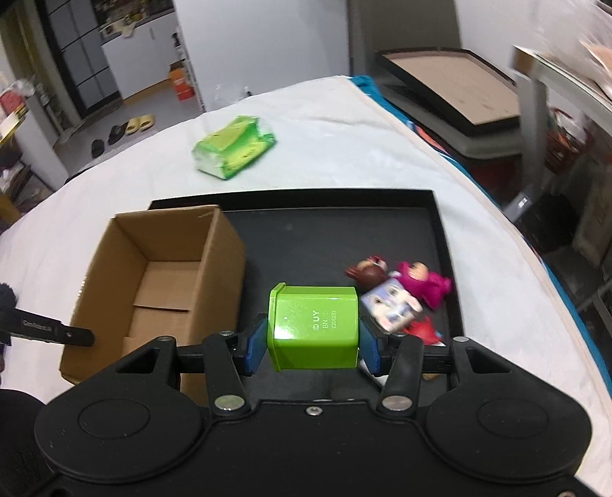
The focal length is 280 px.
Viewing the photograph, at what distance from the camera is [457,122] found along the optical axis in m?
0.491

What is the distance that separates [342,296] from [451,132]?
53.1cm

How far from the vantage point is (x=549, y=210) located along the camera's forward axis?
55.7 centimetres

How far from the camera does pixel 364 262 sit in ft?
0.974

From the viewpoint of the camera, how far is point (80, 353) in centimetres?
20.5

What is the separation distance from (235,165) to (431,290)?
1.167 ft

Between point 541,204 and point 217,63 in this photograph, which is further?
point 217,63

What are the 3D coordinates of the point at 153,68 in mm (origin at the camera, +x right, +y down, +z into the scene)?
(-1436, -1653, 1851)

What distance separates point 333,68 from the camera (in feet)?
4.830

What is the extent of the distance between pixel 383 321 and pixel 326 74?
1693 millimetres

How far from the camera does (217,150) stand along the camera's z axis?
17.03 inches

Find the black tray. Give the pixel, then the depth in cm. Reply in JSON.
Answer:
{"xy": [440, 229], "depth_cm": 31.2}

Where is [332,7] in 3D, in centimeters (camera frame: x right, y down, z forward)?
(10.2, -135.8, 114.0)

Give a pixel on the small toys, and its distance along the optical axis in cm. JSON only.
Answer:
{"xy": [398, 294], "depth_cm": 26.2}

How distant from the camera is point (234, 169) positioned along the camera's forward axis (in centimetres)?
44.6

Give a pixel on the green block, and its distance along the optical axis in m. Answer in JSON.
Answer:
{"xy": [316, 329], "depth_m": 0.124}

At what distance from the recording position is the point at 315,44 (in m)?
1.307

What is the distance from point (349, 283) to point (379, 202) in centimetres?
12.1

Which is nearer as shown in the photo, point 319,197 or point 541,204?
point 319,197
